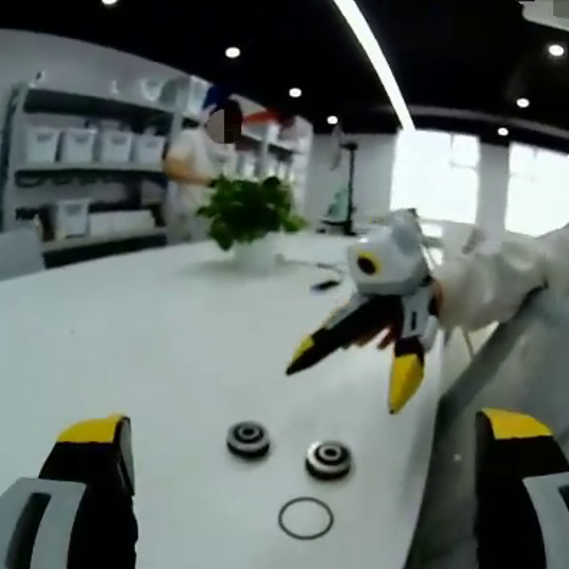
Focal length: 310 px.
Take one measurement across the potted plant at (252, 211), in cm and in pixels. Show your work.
Physical size ≈ 29.1 cm
Edge pixels: (220, 248), (279, 181)
Size in the image = sqrt((279 - 220)^2 + (248 - 181)^2) = 89 px
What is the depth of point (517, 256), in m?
0.300
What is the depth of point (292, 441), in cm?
28.4
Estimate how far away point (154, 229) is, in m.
2.483
